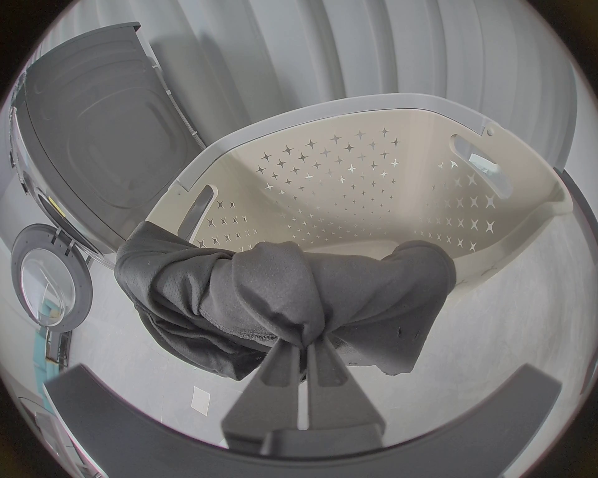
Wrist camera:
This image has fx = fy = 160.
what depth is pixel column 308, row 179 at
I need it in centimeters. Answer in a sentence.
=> In camera coordinates, pixel column 308, row 179 has a depth of 29.9 centimeters.
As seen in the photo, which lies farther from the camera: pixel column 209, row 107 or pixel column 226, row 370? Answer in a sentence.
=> In terms of distance to the camera, between pixel column 209, row 107 and pixel column 226, row 370 the larger belongs to pixel column 209, row 107.
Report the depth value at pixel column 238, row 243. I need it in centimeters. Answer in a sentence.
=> The camera sees pixel column 238, row 243 at a depth of 28.8 centimeters.
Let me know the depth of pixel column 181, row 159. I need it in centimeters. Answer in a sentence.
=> The estimated depth of pixel column 181, row 159 from the camera is 35.7 centimeters.
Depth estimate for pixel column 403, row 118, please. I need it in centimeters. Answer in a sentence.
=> Pixel column 403, row 118 lies at roughly 18.6 centimeters from the camera.
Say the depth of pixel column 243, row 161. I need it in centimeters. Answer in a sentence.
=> The z-distance from the camera to pixel column 243, row 161 is 26.4 centimeters.
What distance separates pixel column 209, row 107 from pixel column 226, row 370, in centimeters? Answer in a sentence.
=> Between pixel column 209, row 107 and pixel column 226, row 370, the distance is 71.4 centimeters.
